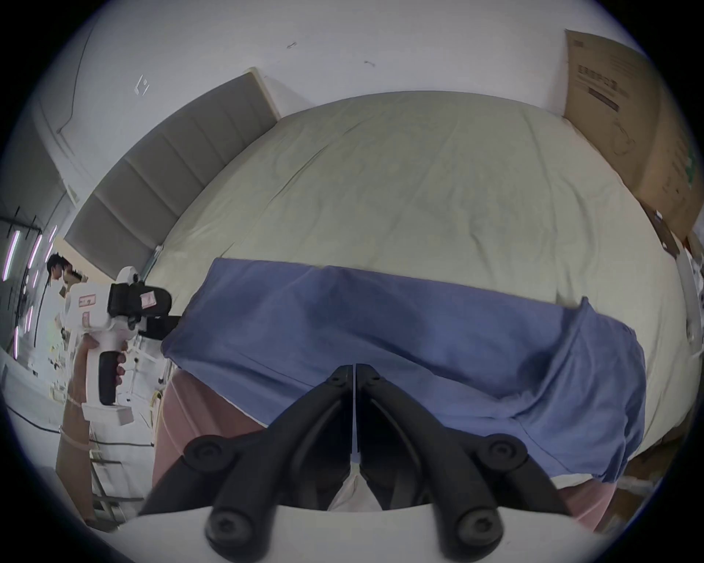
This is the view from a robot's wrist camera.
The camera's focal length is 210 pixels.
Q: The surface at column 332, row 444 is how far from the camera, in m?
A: Approx. 0.066 meters
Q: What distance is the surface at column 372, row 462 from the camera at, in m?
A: Approx. 0.072 meters
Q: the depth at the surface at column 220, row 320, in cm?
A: Approx. 25.5 centimeters
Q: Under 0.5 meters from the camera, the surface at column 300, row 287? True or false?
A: True
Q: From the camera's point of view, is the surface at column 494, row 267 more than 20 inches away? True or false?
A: False
